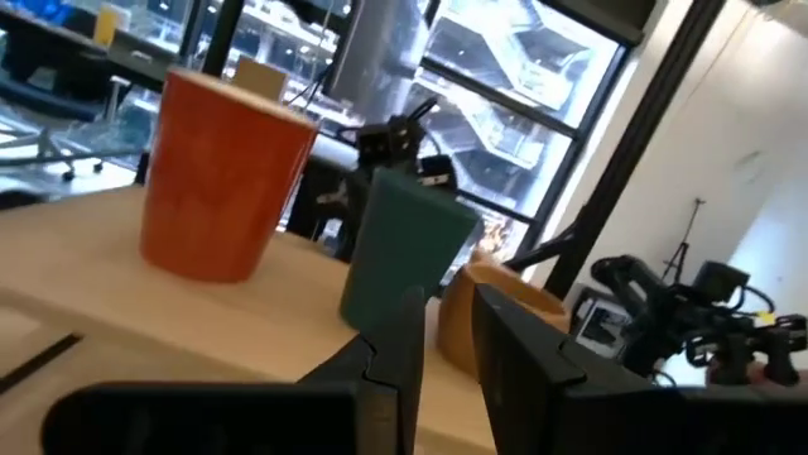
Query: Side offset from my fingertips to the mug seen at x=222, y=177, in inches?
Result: Left 4.7 in.
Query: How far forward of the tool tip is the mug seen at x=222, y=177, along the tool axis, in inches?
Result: 5.5 in.
